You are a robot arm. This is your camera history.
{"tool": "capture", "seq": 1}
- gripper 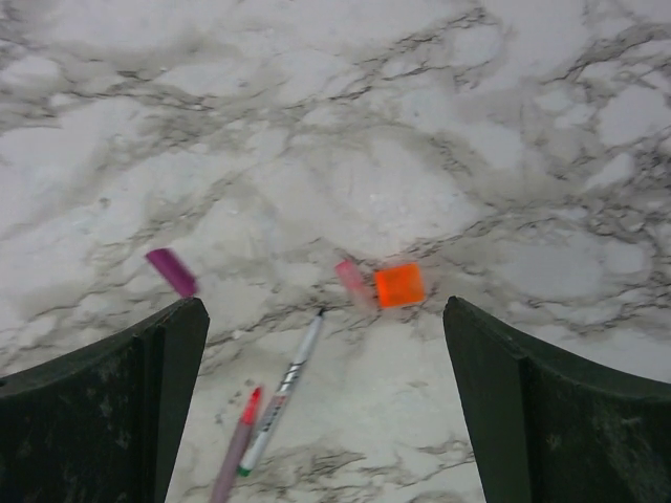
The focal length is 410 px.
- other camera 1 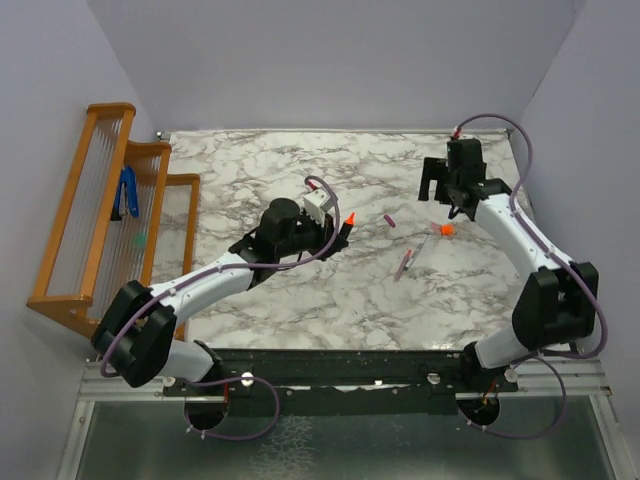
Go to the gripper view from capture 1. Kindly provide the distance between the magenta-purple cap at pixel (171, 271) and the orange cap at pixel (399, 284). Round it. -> Around 6 in
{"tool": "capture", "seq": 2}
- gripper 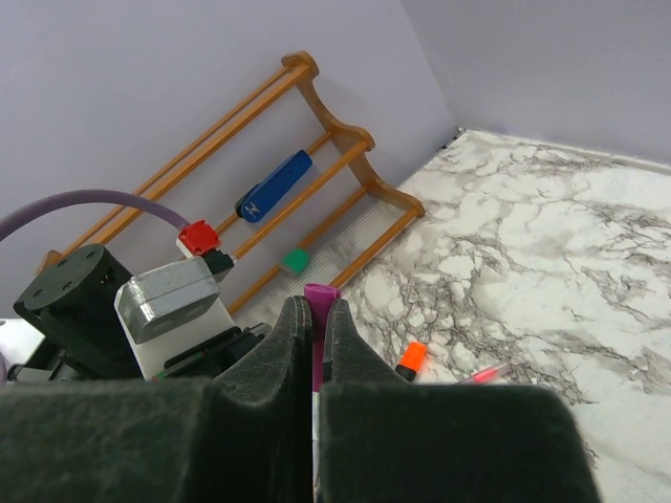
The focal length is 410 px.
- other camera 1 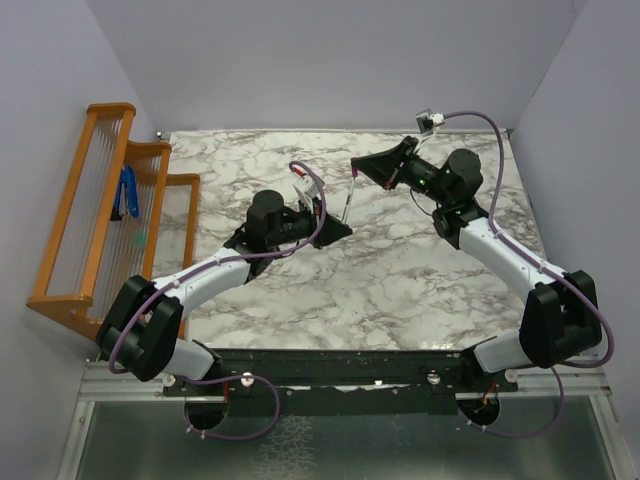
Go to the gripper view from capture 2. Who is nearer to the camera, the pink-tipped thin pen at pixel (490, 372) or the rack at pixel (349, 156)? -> The pink-tipped thin pen
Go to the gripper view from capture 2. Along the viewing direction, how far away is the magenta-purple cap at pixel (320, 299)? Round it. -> Around 5 in
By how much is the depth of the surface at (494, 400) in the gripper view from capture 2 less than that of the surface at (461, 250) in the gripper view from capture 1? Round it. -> 10 in
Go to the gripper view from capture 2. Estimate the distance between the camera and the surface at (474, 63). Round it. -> Around 27 in
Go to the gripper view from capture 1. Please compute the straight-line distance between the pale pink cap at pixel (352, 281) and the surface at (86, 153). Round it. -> Around 8 in
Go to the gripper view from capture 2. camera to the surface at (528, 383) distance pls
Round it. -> Around 16 in
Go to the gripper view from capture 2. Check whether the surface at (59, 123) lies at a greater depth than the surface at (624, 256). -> Yes
